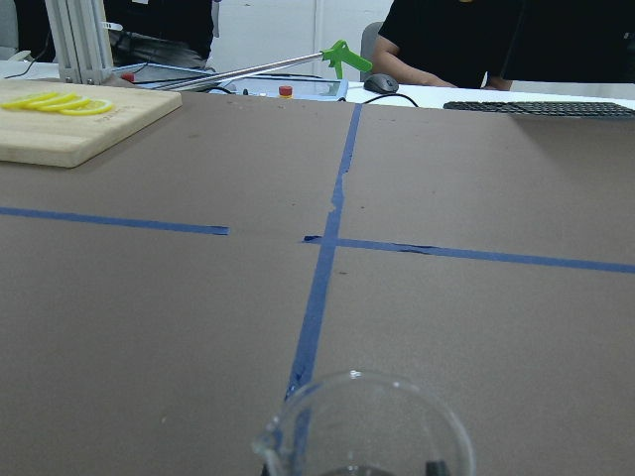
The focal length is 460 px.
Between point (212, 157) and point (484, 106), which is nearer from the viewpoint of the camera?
point (212, 157)

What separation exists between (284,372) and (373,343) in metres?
0.048

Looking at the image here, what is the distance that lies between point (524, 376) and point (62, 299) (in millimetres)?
243

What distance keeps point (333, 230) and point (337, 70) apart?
0.950 meters

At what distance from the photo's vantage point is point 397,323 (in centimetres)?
24.6

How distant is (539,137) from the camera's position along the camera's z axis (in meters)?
0.557

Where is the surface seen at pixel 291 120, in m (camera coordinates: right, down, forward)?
(-0.034, -0.145, 0.572)

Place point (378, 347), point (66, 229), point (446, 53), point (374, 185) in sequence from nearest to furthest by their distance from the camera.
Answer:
point (378, 347) < point (66, 229) < point (374, 185) < point (446, 53)

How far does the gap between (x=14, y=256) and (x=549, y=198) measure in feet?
1.342

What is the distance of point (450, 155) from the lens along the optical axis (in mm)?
486

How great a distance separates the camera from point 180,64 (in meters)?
1.585

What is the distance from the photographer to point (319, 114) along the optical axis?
0.601m

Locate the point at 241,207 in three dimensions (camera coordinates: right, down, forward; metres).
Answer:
(-0.060, -0.022, 0.359)

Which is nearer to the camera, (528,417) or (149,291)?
(528,417)

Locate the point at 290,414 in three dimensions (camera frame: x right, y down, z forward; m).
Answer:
(-0.012, 0.074, 0.192)

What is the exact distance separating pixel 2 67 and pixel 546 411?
1.580 meters

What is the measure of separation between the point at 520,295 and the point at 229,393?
178mm

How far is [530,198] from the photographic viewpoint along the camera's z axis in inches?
15.63

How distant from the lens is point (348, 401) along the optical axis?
0.200m

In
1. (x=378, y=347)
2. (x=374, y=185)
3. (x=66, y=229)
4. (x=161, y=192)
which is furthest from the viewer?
(x=374, y=185)

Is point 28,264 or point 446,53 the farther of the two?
point 446,53

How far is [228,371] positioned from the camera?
0.694ft

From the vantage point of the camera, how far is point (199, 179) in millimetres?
401
